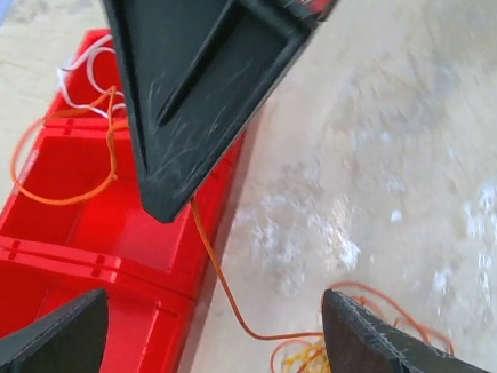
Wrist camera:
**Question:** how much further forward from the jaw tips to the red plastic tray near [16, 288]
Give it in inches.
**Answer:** 5.6 in

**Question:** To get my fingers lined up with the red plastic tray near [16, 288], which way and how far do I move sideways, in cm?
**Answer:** left: 18.9 cm

